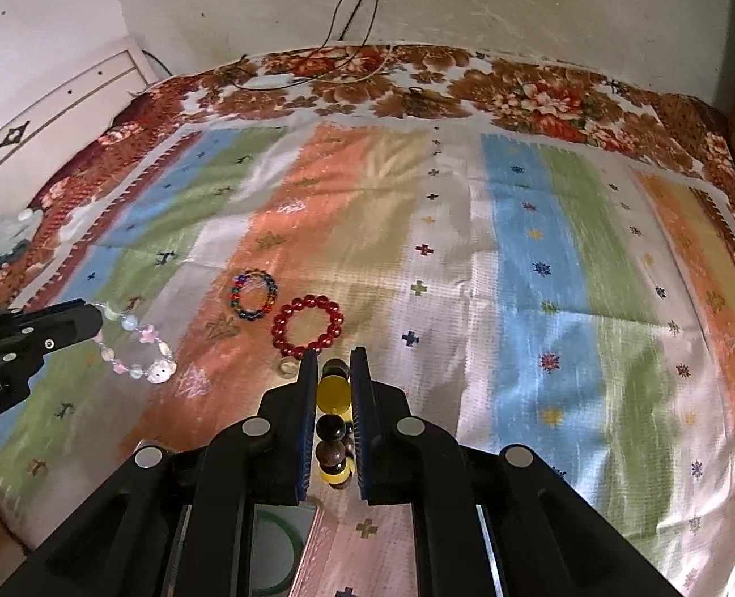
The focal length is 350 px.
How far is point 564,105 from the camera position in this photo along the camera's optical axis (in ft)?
2.083

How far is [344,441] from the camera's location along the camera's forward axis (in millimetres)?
117

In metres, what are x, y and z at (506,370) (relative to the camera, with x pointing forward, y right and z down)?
(0.298, 0.128, 0.066)

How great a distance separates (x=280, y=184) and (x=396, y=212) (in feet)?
0.635

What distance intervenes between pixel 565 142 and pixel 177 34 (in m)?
1.237

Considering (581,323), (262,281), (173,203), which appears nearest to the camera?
(581,323)

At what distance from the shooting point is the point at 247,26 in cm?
79.3

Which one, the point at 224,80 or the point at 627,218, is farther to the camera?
the point at 224,80

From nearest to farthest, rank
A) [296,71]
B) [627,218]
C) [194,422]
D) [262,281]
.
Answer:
[194,422] → [262,281] → [627,218] → [296,71]

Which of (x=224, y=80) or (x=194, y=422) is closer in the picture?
(x=194, y=422)

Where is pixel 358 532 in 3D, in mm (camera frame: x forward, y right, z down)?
(215, -3, 172)

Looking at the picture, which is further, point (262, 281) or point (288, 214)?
point (288, 214)

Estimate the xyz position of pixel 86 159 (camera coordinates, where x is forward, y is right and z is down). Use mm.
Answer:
(657, -752, -369)

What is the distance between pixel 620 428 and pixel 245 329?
1.266 feet

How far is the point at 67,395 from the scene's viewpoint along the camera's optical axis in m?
0.274

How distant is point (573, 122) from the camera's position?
1.991ft

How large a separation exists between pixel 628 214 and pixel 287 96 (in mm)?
794

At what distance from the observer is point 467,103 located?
660mm

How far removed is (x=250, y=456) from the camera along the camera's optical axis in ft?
0.225

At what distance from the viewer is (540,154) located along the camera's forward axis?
21.17 inches

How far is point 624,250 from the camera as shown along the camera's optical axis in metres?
0.385

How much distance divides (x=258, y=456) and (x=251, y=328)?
28.6 centimetres

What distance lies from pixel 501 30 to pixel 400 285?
85.0 cm
